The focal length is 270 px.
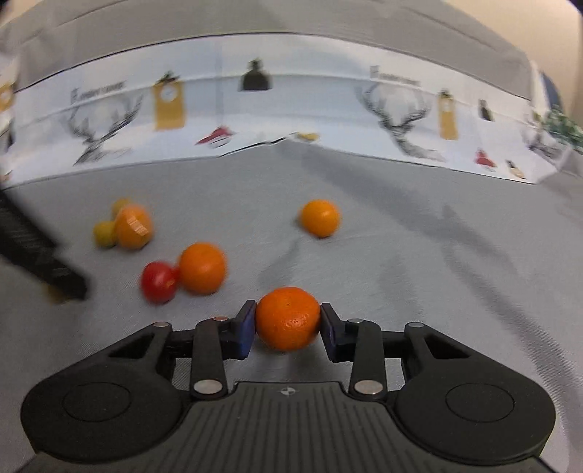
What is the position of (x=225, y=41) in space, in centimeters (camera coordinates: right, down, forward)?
(-11.7, -37.1, 38.7)

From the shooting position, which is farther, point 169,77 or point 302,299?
point 169,77

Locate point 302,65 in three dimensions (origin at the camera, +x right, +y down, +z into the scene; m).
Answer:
(0.025, -0.336, 0.431)

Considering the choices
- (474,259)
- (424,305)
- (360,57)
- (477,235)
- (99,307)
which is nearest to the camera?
(99,307)

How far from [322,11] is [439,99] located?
329 mm

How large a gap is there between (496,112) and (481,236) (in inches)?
22.92

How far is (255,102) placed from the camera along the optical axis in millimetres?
455

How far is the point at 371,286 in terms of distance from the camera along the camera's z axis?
0.667ft

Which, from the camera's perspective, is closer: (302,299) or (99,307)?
(302,299)

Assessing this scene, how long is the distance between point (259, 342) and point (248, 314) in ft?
0.17

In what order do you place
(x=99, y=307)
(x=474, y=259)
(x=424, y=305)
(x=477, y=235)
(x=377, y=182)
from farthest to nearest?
(x=377, y=182) → (x=477, y=235) → (x=474, y=259) → (x=424, y=305) → (x=99, y=307)

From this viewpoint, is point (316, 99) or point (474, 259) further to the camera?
point (316, 99)

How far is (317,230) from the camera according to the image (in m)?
0.25

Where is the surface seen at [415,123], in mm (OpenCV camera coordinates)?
(274, -264, 507)

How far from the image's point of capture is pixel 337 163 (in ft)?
1.17

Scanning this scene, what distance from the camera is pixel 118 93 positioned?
38.7cm

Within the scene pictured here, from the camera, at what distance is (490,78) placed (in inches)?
19.66

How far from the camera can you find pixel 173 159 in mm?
363

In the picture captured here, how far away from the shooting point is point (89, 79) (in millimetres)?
351

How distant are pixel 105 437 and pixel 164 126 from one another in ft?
1.70

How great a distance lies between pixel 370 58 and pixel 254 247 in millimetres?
473

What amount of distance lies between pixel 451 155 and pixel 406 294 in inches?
18.77

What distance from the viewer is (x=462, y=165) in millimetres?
486
